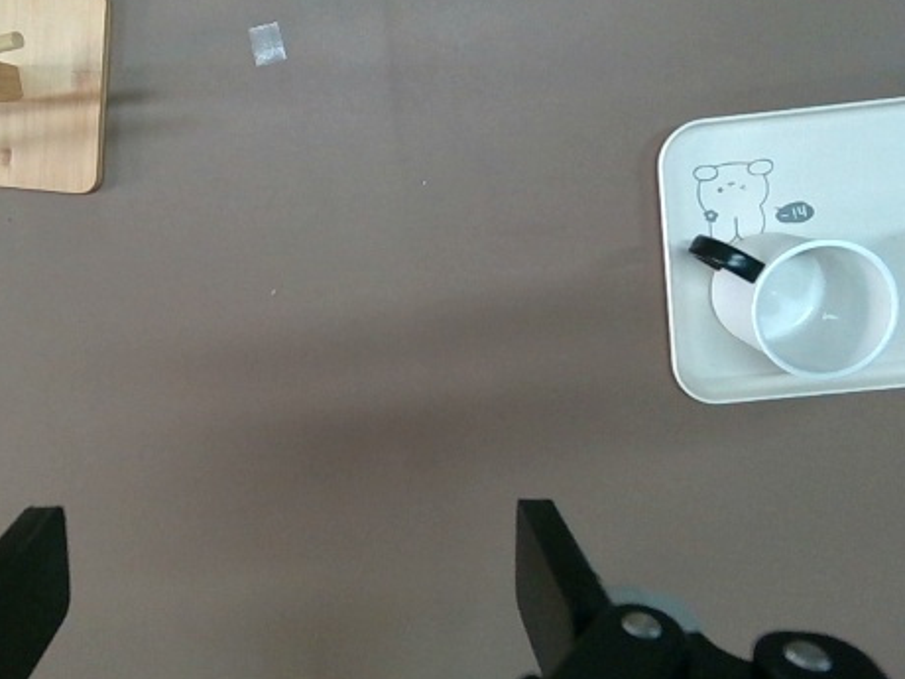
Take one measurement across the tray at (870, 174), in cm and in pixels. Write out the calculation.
True size ~ 21.9 cm
Edge pixels: (808, 109), (834, 393)
Apparent size = sqrt((834 - 808)**2 + (393 - 109)**2) = 285 px
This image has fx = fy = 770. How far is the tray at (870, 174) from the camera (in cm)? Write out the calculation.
Depth = focal length * true size / apparent size = 770 * 21.9 / 285 = 59.2 cm
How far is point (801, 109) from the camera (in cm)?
56.5
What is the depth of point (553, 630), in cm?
12.1
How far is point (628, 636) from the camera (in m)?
0.102
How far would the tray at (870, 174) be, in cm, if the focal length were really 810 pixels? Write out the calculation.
Depth = focal length * true size / apparent size = 810 * 21.9 / 285 = 62.2 cm
